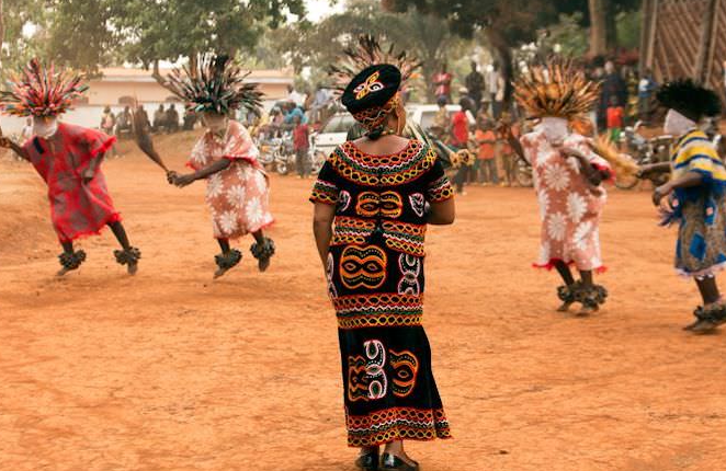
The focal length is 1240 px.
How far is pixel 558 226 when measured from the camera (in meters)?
9.94

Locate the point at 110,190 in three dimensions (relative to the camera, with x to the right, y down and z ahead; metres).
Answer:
(-5.49, -0.99, 26.94)

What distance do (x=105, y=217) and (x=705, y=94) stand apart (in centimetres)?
590

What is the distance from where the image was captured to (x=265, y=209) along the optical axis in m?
12.0

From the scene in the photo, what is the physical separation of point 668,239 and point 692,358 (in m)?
7.40

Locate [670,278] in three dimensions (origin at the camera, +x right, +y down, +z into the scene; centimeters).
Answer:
(300, 42, 1210)

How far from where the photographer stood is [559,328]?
9525 millimetres

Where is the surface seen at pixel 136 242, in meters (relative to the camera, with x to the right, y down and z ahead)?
(-2.94, 0.09, 16.12)

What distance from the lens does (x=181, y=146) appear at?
149 ft

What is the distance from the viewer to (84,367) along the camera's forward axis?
798 cm

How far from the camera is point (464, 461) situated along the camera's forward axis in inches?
220

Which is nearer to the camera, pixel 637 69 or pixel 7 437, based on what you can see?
pixel 7 437

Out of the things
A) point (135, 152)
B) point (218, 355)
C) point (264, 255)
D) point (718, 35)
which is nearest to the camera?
point (218, 355)

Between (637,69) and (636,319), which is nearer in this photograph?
(636,319)

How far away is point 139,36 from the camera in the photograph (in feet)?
155

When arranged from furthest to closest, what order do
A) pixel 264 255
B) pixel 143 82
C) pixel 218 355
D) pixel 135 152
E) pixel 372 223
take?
1. pixel 143 82
2. pixel 135 152
3. pixel 264 255
4. pixel 218 355
5. pixel 372 223

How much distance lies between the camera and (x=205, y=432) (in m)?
6.29

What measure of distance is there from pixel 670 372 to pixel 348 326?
302cm

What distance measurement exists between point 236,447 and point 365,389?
0.94 m

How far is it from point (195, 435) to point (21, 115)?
654 centimetres

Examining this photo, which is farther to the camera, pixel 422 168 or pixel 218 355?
pixel 218 355

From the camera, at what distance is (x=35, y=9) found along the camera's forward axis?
50.4 meters

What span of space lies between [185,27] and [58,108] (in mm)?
33020
